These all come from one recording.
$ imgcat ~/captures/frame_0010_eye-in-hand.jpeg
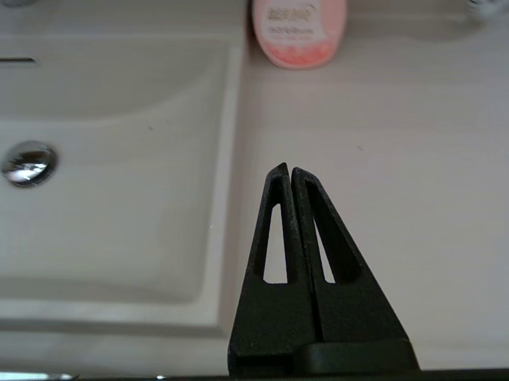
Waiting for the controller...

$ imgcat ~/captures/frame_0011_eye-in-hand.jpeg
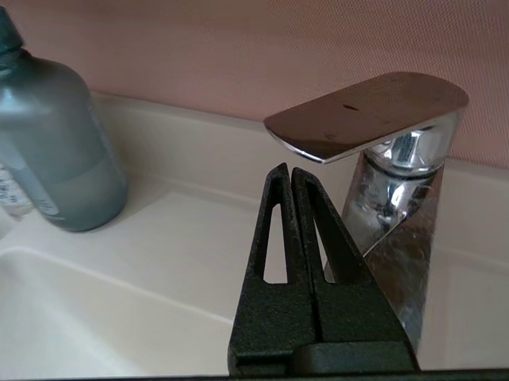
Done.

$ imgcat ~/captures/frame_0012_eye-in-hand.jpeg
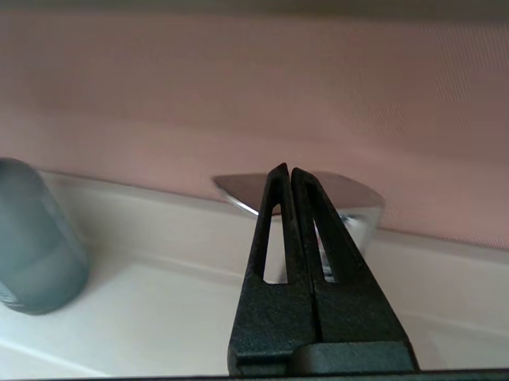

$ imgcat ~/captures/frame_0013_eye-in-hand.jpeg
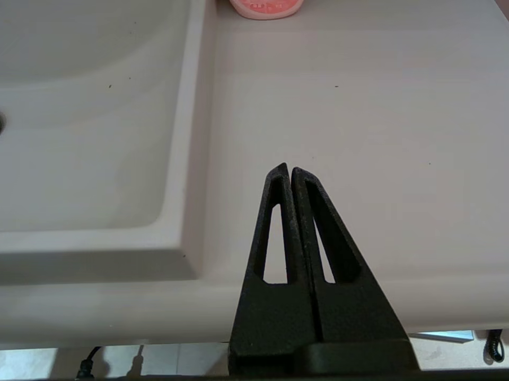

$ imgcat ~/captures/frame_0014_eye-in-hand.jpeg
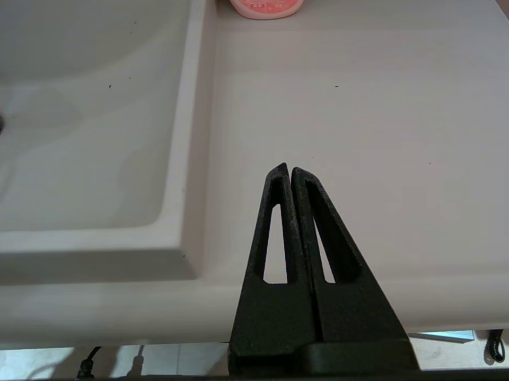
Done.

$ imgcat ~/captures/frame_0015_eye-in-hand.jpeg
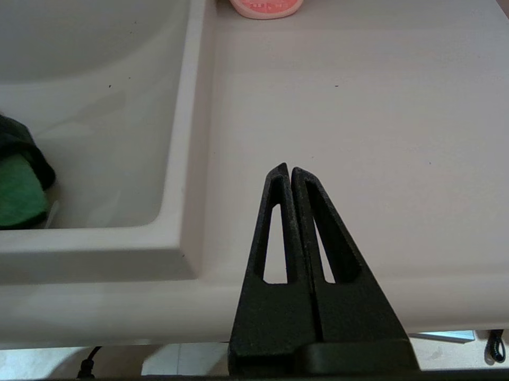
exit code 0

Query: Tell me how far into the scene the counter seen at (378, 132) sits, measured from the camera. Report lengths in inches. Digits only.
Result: 12.4
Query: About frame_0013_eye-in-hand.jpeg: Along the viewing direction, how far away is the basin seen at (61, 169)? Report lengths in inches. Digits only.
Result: 14.3
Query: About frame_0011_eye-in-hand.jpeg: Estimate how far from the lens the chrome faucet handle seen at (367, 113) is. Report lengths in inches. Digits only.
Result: 5.4
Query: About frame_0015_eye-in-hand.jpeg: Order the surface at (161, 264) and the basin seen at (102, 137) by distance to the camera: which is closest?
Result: surface at (161, 264)
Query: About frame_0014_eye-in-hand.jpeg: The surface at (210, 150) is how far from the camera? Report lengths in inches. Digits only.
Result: 12.4
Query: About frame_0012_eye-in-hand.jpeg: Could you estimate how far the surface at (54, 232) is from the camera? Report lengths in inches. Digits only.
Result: 11.1
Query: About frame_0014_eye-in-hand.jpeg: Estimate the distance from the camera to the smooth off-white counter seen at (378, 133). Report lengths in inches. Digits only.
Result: 12.5
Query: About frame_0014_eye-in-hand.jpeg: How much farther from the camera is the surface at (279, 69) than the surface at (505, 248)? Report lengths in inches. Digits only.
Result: 4.8
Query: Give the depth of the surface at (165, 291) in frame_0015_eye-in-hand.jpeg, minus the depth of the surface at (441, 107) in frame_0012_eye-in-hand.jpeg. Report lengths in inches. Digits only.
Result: 2.1
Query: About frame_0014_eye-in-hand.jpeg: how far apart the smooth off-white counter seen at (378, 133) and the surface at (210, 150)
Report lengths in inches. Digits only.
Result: 6.2
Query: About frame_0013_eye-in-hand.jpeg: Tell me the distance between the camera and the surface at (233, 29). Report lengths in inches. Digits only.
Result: 16.1
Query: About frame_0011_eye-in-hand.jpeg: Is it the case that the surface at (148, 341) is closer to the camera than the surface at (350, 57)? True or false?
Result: False
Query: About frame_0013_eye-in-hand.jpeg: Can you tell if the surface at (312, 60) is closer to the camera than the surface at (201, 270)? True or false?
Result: False
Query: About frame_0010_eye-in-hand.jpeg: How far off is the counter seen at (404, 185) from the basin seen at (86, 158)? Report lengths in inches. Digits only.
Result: 15.8
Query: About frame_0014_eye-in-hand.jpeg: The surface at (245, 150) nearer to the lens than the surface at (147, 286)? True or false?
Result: False
